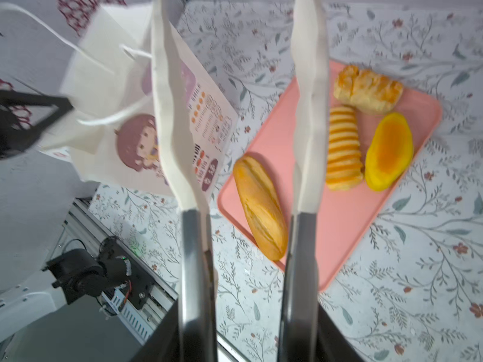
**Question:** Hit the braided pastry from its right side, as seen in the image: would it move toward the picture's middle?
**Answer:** yes

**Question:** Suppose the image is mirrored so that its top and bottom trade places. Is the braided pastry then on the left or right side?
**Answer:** right

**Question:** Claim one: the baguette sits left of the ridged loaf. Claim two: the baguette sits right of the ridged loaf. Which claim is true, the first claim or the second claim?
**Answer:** the first claim

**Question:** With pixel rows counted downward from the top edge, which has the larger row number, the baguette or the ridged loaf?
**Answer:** the baguette

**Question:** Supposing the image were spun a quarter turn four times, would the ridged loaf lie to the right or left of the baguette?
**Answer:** right

